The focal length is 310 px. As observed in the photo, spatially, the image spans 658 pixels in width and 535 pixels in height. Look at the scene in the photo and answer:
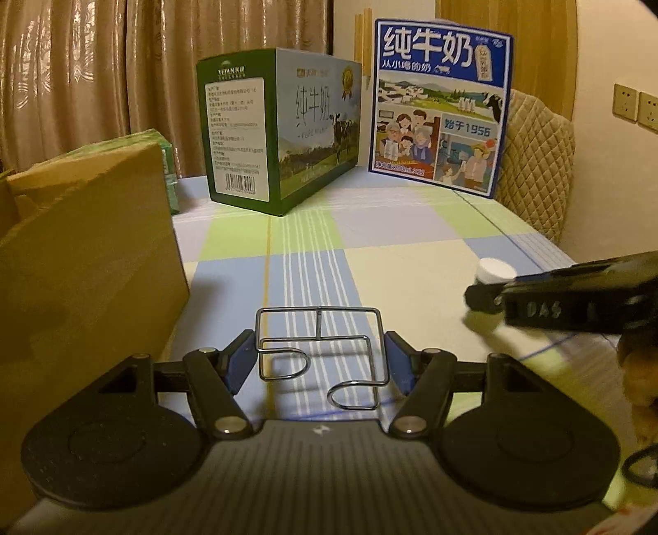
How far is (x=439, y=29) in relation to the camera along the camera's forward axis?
1.138 ft

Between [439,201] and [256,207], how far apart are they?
0.265 meters

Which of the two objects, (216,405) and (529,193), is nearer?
(216,405)

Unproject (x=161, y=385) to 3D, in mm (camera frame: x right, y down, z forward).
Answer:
(-52, 40, 84)

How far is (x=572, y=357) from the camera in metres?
0.180

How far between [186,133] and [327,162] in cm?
102.0

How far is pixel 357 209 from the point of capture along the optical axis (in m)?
0.395

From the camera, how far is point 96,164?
0.170m

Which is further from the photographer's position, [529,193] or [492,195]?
[529,193]

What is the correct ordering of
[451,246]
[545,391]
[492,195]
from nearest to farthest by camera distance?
[545,391] → [451,246] → [492,195]

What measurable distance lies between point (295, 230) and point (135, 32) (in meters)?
1.209

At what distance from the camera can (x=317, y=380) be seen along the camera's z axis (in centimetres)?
18.2

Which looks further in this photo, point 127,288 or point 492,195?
point 492,195

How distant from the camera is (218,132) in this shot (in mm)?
348

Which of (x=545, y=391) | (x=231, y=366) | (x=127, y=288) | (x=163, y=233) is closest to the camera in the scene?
(x=545, y=391)

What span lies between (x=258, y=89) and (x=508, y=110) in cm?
36.6

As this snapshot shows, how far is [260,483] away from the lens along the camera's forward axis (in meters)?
0.043

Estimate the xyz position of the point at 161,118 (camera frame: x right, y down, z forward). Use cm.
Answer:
(-68.3, -61.0, 107.9)

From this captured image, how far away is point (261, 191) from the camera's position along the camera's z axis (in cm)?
36.3

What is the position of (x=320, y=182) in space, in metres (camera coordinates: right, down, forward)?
(-0.003, -0.117, 0.444)

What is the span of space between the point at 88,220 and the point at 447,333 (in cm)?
23.9

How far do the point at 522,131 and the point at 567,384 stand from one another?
0.570 meters

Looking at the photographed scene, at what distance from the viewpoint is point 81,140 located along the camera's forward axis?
3.310 feet
